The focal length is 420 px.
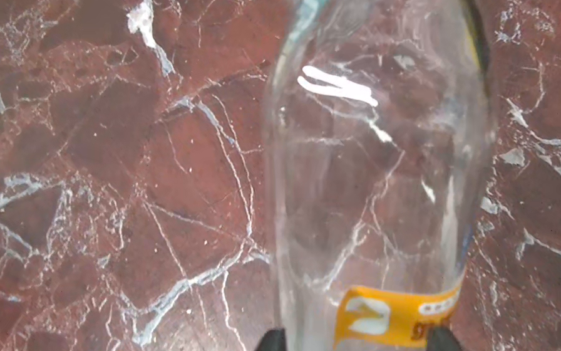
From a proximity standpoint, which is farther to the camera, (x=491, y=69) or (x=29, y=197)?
(x=29, y=197)

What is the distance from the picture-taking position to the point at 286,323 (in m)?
0.130

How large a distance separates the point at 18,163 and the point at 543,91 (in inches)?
14.01

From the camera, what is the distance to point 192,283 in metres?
0.277

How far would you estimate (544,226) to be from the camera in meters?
0.221

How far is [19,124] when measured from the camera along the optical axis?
0.340 meters

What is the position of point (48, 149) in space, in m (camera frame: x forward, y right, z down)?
(0.328, -0.157, -0.020)

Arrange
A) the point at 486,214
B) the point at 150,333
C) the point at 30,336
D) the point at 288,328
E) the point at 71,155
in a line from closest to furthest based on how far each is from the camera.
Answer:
1. the point at 288,328
2. the point at 486,214
3. the point at 150,333
4. the point at 30,336
5. the point at 71,155

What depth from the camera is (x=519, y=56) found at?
24.1 centimetres

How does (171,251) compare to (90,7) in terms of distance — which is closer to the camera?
(171,251)

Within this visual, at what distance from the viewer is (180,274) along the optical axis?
0.280 metres

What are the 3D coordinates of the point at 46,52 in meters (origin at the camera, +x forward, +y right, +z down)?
(0.350, -0.175, -0.091)

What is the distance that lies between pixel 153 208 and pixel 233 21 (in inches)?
5.17

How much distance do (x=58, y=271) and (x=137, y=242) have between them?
0.053 meters

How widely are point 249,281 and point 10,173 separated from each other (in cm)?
18.9

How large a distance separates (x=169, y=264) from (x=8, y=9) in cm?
24.9

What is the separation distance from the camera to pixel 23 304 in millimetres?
307

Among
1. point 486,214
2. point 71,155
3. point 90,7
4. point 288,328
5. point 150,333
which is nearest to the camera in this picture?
point 288,328

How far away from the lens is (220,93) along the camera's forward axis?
298mm

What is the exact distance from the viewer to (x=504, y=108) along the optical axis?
0.783ft

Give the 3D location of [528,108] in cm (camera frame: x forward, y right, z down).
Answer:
(23.4, 15.2, -3.7)

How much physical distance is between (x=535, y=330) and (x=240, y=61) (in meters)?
0.236

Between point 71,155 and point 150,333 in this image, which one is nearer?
point 150,333
